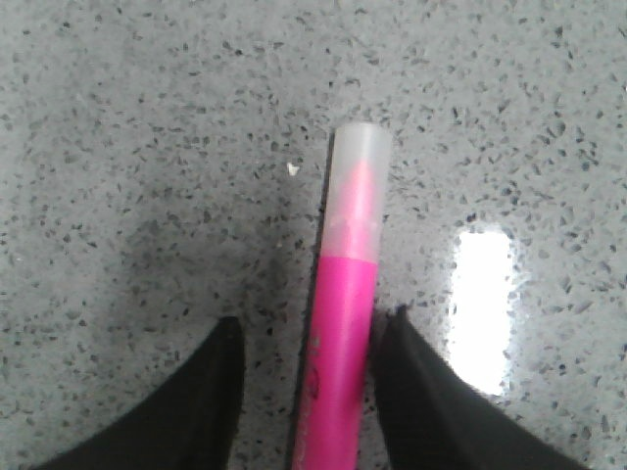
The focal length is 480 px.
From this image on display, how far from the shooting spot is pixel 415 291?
13.2cm

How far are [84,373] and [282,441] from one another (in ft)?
0.191

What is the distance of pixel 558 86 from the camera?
13.6cm

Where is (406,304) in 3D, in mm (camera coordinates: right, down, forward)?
(25, 24, 132)

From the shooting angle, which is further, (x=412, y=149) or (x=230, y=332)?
(x=412, y=149)

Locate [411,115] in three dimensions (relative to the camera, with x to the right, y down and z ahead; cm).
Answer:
(2.8, -2.9, 13.8)

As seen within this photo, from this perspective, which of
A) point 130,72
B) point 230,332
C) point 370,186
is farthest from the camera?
point 130,72

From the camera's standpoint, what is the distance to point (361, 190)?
124mm

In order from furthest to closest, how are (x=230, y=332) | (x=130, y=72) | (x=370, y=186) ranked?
(x=130, y=72) → (x=370, y=186) → (x=230, y=332)

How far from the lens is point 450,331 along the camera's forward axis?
130 mm

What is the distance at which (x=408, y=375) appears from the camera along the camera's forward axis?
90 millimetres

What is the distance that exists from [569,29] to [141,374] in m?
0.154

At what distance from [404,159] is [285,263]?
45mm

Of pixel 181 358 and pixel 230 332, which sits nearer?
pixel 230 332

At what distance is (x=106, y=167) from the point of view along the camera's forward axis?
14.3 cm

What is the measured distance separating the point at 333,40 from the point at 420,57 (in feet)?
0.085

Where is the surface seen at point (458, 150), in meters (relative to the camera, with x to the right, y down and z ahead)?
(0.041, -0.018, 0.136)

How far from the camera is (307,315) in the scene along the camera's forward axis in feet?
0.439

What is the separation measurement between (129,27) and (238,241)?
0.074 m

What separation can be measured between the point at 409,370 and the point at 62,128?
12.2cm

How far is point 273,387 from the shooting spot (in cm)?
13.2

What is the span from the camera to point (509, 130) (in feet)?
0.444
